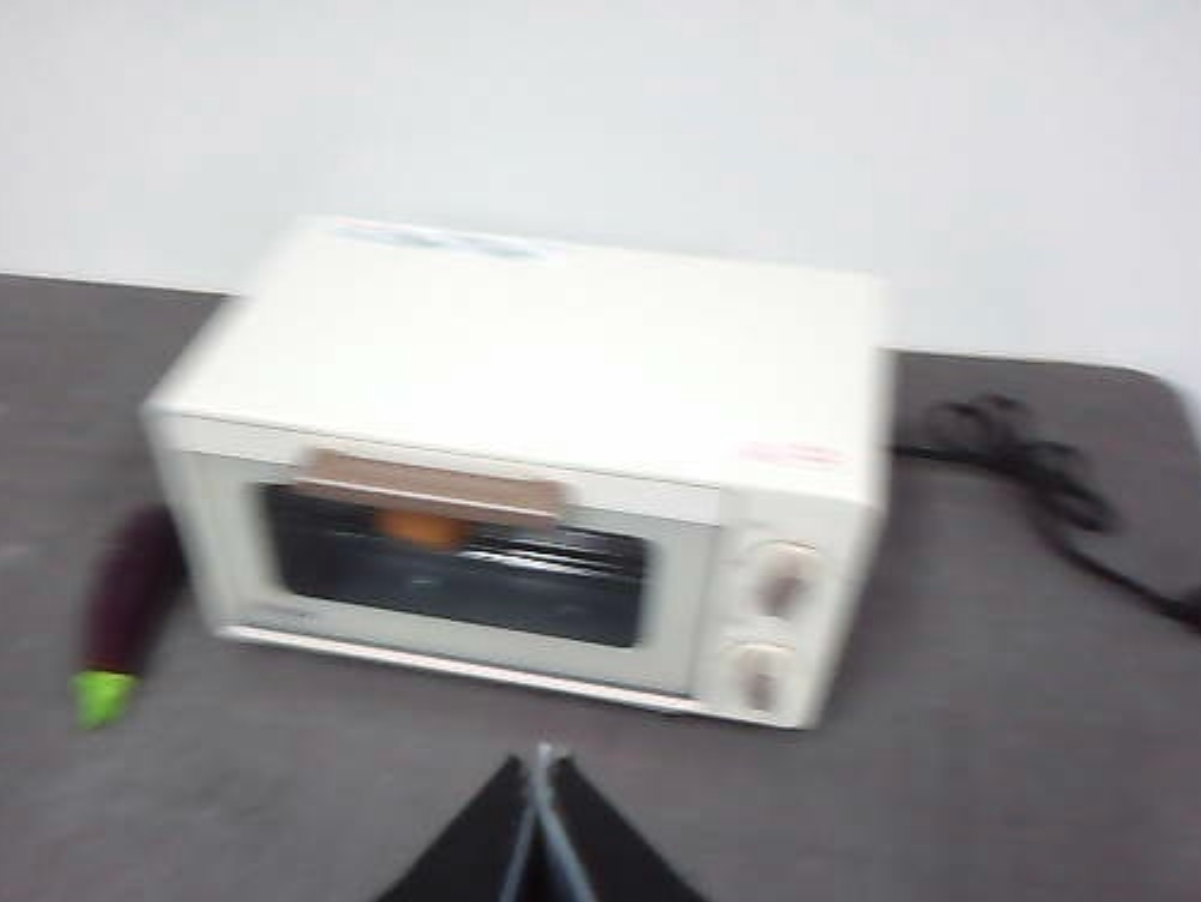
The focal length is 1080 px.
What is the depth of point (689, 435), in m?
0.53
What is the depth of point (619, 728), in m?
0.66
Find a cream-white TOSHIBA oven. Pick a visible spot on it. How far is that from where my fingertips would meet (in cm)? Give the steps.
Where the fingertips would meet: pixel (555, 832), depth: about 12.3 cm
Cream-white TOSHIBA oven: pixel (583, 468), depth: about 51.6 cm
Forward = object depth - fingertip depth = 51.6 - 12.3 = 39.3 cm
Right of the fingertips: about 1.7 cm
Down from the fingertips: about -7.9 cm
Distance = sqrt(forward^2 + right^2 + down^2) = sqrt(39.3^2 + 1.7^2 + (-7.9)^2) = 40.1 cm
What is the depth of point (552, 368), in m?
0.57
